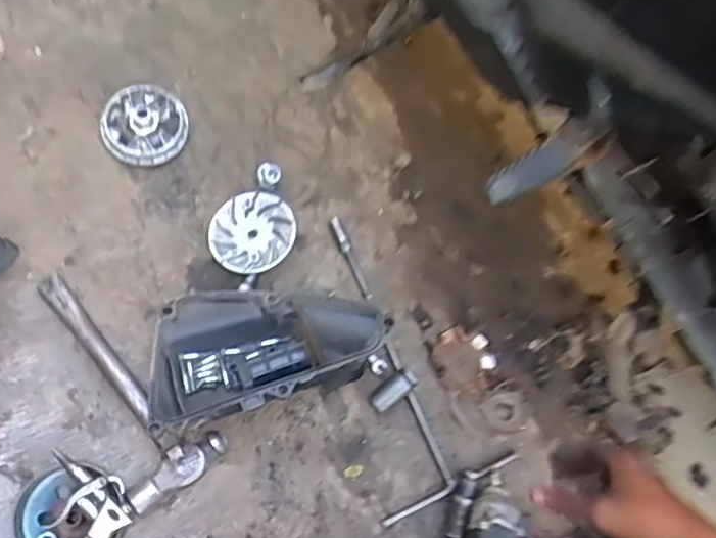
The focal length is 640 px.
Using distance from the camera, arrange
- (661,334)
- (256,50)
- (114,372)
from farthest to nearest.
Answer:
(256,50) → (661,334) → (114,372)

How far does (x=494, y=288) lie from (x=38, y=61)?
68.8cm

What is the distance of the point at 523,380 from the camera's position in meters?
0.846

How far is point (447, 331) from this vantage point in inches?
33.33

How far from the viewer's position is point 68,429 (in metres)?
0.727

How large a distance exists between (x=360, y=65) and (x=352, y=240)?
27.1 cm

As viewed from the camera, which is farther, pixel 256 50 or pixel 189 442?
pixel 256 50

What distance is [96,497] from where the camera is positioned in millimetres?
657

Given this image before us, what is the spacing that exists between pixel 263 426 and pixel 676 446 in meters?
0.529

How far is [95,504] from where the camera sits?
655mm

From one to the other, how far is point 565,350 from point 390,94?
45.1 centimetres

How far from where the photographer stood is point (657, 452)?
854mm

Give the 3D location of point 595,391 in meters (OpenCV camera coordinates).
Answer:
(0.300, 0.156, 0.834)

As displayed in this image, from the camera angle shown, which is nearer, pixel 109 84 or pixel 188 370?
pixel 188 370

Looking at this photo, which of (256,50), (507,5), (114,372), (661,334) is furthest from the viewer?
(256,50)

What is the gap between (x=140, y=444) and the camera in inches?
28.94

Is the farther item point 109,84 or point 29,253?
point 109,84

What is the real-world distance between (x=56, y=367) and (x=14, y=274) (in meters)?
0.131

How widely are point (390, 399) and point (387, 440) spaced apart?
2.09 inches

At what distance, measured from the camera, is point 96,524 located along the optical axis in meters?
0.647

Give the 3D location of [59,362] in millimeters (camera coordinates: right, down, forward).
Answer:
(-361, 113, 749)

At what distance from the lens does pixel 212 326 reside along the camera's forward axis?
30.02 inches

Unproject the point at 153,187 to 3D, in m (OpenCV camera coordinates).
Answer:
(-0.268, -0.106, 0.834)
